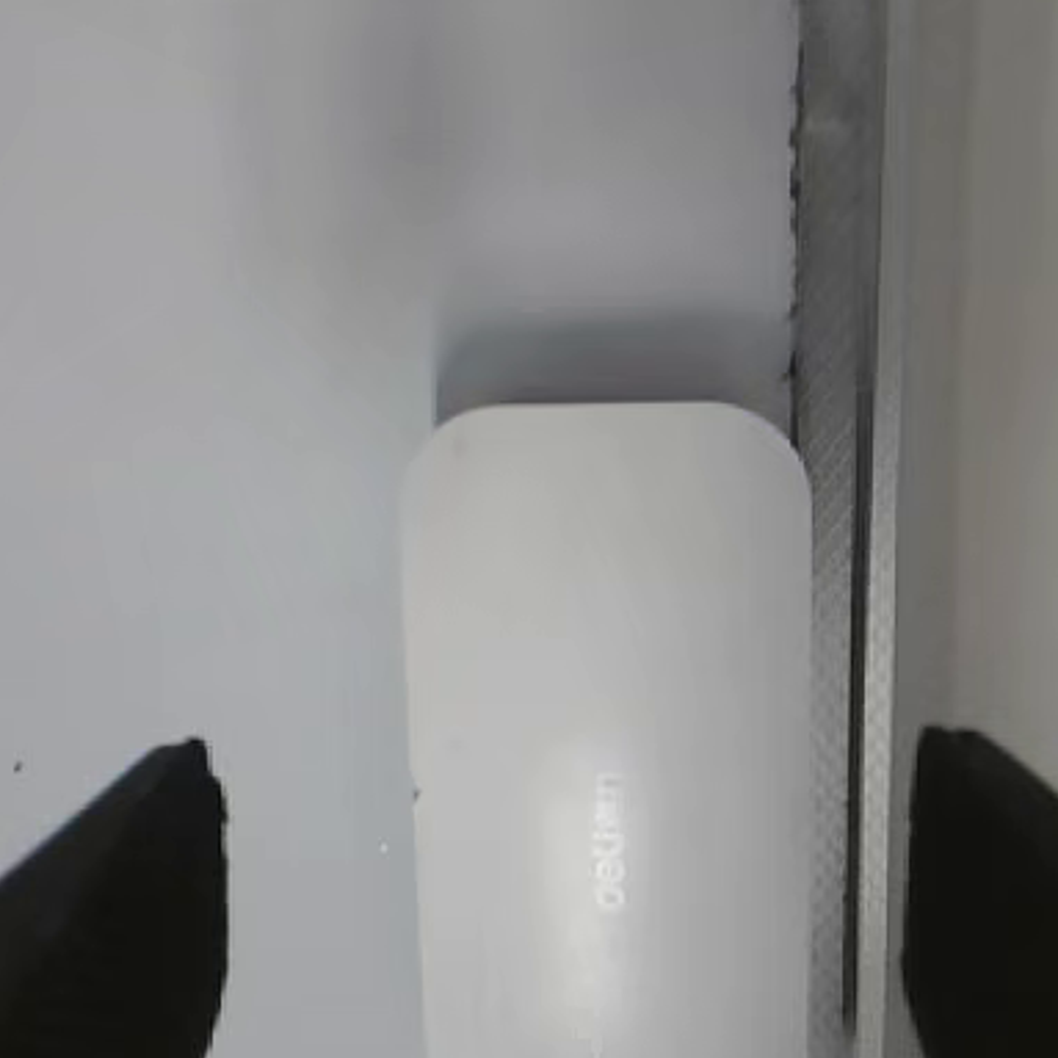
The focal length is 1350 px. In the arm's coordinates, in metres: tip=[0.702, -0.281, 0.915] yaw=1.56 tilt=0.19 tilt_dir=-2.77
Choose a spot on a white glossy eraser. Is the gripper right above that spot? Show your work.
White glossy eraser: pixel (606, 578)
Going straight down, the gripper lands at: (593, 532)
Gap right in the picture ≈ 0.002 m
Gap up in the picture ≈ -0.008 m
Picture right, in the arm's axes = (cos(yaw), sin(yaw)) = (cos(1.56), sin(1.56)) = (0.011, 1.000)
Picture up, in the arm's axes = (-sin(yaw), cos(yaw)) = (-1.000, 0.011)
Move = gap right * picture right + gap up * picture up = 0.002 * (0.011, 1.000) + (-0.008) * (-1.000, 0.011) = (0.008, 0.002) m
New position = tip + move = (0.702, -0.281) + (0.008, 0.002) = (0.710, -0.279) m
Distance to move = sqrt(0.008^2 + 0.002^2) = 0.008 m
Lined up (within 0.02 m)? 0.008 < 0.02, so yes
